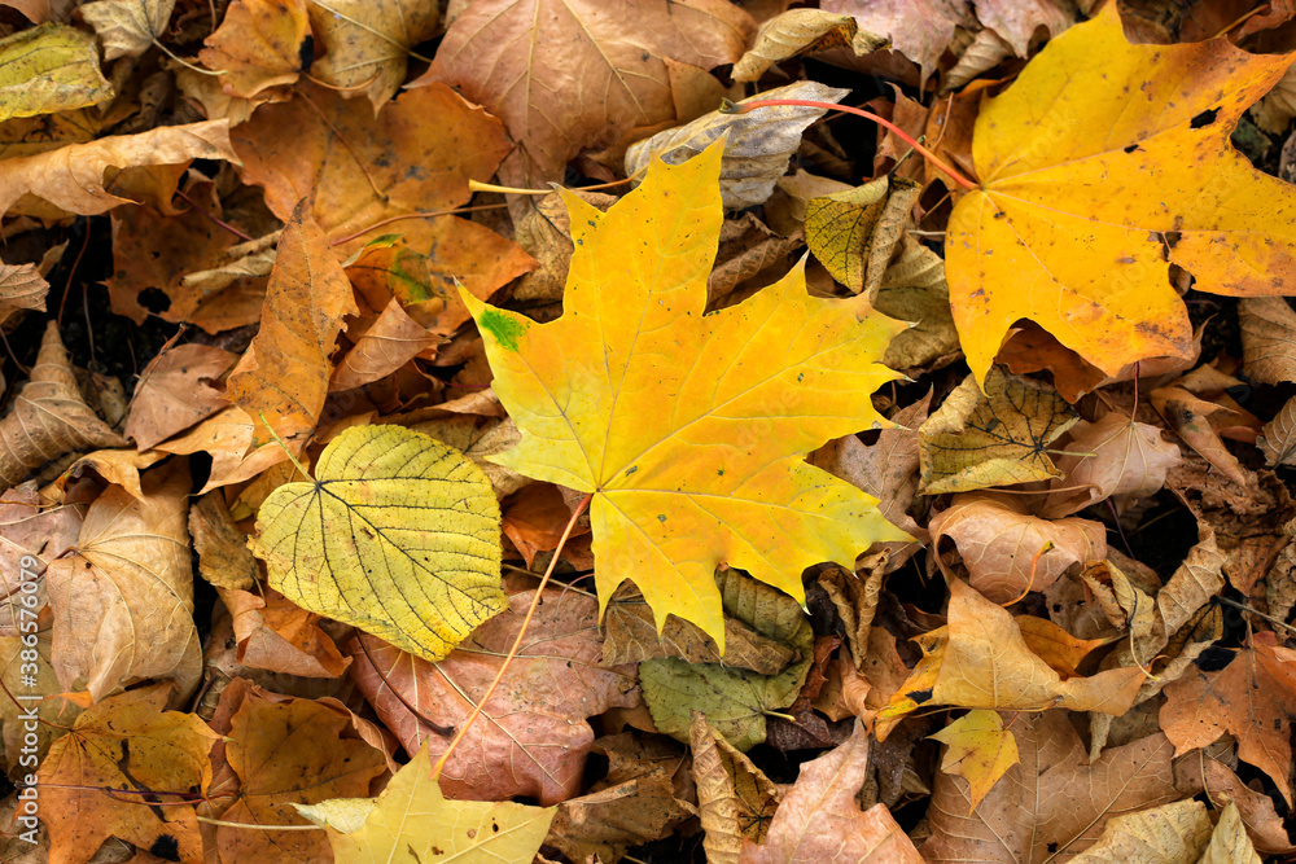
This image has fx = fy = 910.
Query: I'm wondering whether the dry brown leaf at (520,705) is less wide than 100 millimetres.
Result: Yes
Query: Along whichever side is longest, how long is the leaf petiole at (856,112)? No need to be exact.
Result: 73 millimetres
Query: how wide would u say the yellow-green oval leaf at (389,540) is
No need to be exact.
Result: 54 millimetres
